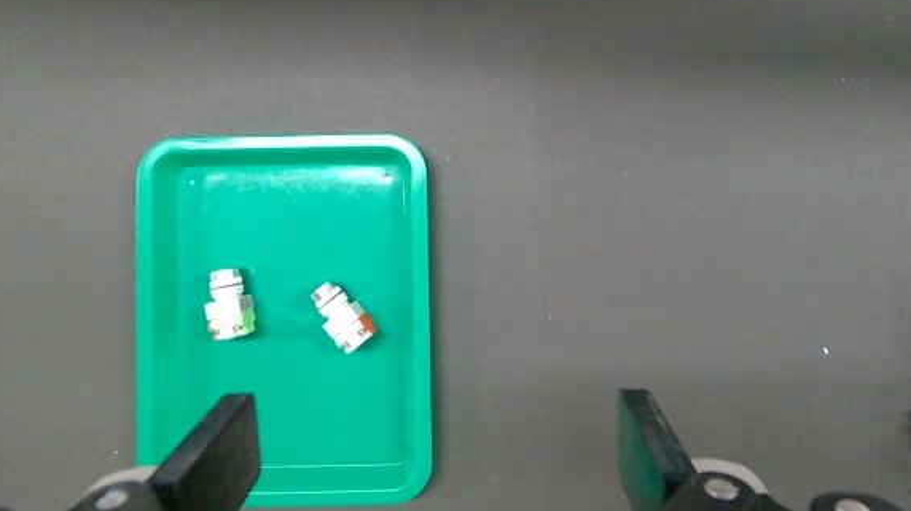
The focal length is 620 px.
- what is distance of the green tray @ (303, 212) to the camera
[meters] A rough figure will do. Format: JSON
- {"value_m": 0.58}
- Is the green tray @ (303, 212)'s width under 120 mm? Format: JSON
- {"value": false}
